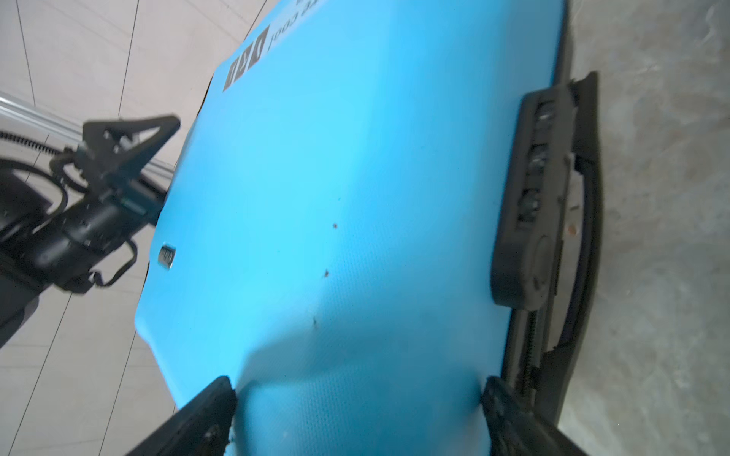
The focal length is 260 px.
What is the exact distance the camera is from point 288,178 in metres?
0.12

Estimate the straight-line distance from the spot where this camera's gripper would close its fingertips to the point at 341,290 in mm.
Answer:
39

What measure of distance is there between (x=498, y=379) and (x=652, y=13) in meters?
0.31

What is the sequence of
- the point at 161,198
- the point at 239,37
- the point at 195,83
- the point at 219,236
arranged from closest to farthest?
the point at 219,236 < the point at 161,198 < the point at 239,37 < the point at 195,83

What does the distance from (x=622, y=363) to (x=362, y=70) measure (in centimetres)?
23.5

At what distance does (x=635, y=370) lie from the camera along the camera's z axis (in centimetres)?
16.6

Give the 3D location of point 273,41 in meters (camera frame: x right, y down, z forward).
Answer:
(-0.054, -0.132, 0.177)

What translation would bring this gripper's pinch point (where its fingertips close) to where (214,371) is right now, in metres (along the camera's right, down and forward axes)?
(-0.060, 0.002, 0.019)

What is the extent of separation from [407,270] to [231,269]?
9.1cm

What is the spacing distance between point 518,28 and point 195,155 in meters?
0.24

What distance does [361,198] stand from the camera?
8.6 centimetres

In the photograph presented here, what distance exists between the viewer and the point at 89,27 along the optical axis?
16.17 inches

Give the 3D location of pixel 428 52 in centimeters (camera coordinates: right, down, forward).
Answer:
(2.8, -6.4, 9.1)

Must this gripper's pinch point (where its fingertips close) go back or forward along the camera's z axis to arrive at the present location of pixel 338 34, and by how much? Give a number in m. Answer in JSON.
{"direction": "forward", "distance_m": 0.026}

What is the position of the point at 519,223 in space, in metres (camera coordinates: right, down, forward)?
(0.057, -0.007, 0.086)

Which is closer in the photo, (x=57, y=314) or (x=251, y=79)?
(x=251, y=79)

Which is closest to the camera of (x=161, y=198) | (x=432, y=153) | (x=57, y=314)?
(x=432, y=153)

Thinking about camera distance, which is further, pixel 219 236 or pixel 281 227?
pixel 219 236

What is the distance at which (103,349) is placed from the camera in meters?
0.61

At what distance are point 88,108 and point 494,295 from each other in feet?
2.71

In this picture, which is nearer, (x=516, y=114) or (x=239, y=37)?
(x=516, y=114)

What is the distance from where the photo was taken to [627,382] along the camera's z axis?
16.7 cm

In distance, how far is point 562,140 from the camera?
0.292 ft

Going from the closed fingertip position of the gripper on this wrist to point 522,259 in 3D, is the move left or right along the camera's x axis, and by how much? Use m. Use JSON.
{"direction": "right", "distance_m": 0.056}

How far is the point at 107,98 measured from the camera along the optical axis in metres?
0.53

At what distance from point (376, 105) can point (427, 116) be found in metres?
0.02

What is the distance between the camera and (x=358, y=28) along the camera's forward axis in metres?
0.11
